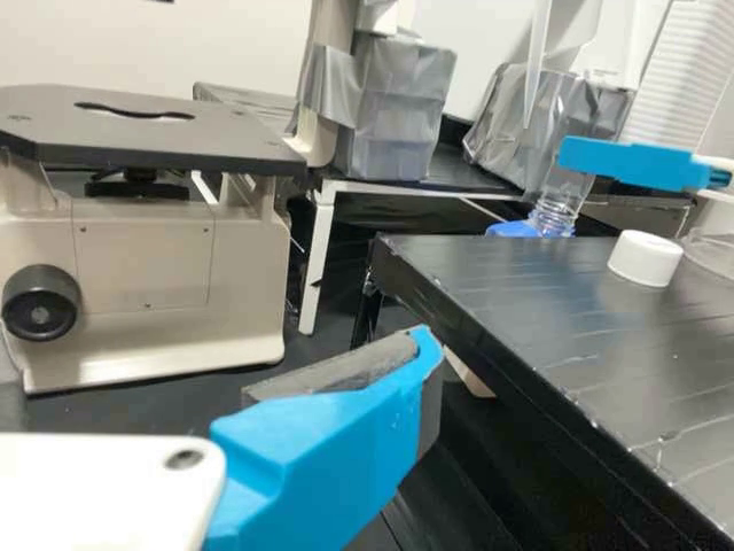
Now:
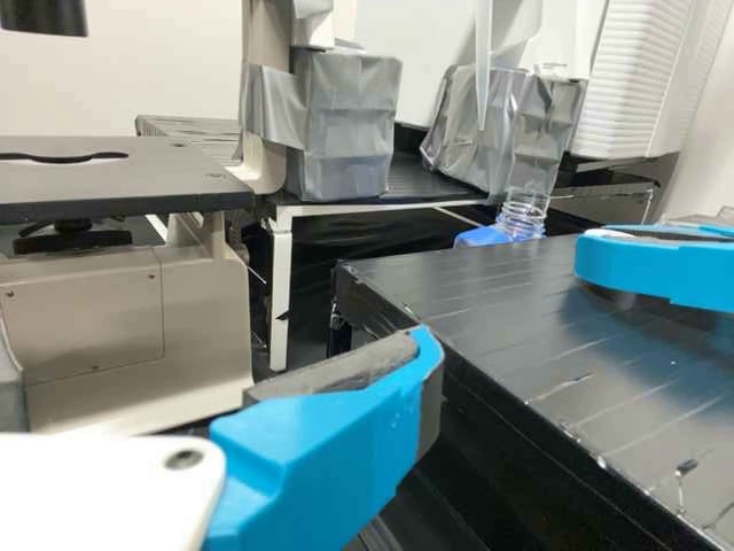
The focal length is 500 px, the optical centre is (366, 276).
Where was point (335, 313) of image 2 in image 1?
[368, 281]
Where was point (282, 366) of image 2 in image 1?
[310, 331]
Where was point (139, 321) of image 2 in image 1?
[189, 270]
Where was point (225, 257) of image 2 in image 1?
[271, 221]
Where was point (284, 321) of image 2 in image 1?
[317, 289]
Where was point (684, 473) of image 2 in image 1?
[666, 440]
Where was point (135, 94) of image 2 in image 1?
[195, 62]
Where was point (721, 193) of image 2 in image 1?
out of view
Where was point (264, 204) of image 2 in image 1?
[311, 177]
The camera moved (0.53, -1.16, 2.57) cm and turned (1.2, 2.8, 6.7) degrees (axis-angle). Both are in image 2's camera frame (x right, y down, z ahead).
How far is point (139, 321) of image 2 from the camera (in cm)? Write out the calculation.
In image 1: (189, 270)
Lens distortion: small
With the camera's turn undone = (189, 270) rotated by (-1.2, -2.8, -6.7) degrees = (162, 303)
Disparity in x = 162 - 139 = 23 px
Pixels from centre = 162 - 366 = -204 px
Depth = (focal length · move right - pixels from centre · move ahead) / disparity = (500 · 0.53 - (-204) · 2.57) / 23 = (265 - (-524.28)) / 23 = 789.28 / 23 = 34.3 cm
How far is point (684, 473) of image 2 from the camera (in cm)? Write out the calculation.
In image 1: (666, 440)
Lens distortion: small
With the camera's turn undone = (666, 440) rotated by (-1.2, -2.8, -6.7) degrees = (653, 413)
Disparity in y = 413 - 473 = -60 px
Pixels from centre = 413 - 276 = 137 px
Depth = (focal length · move down - pixels from centre · move ahead) / disparity = (500 · (-1.16) - 137 · 2.57) / (-60) = (-580 - 352.09) / (-60) = -932.09 / (-60) = 15.5 cm
